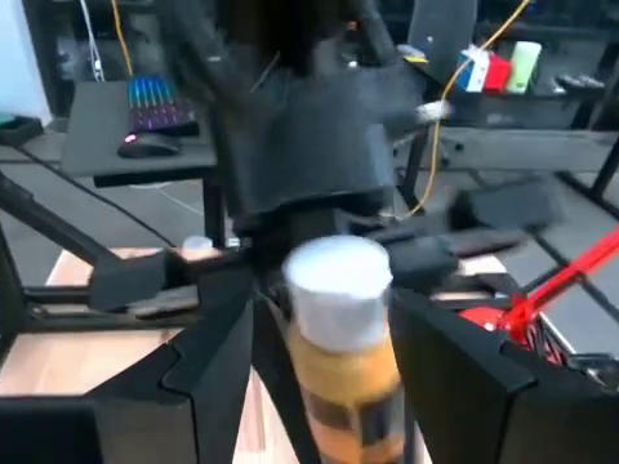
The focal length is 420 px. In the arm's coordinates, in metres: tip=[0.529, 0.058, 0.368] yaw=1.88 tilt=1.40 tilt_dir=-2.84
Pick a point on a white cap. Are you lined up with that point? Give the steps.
White cap: at (335, 268)
Spot straight below the gripper: (326, 328)
Gap right in the picture ≈ 0.001 m
Gap up in the picture ≈ 0.011 m
Picture right, in the arm's axes = (cos(yaw), sin(yaw)) = (cos(1.88), sin(1.88)) = (-0.304, 0.953)
Picture up, in the arm's axes = (-sin(yaw), cos(yaw)) = (-0.953, -0.304)
Move = gap right × picture right + gap up × picture up = 0.001 × (-0.304, 0.953) + 0.011 × (-0.953, -0.304) = (-0.011, -0.002) m
New position = tip + move = (0.529, 0.058) + (-0.011, -0.002) = (0.518, 0.056) m
Length of the move = √((-0.011)² + (-0.002)²) = 0.011 m
Lined up (within 0.02 m)? 0.011 < 0.02, so yes
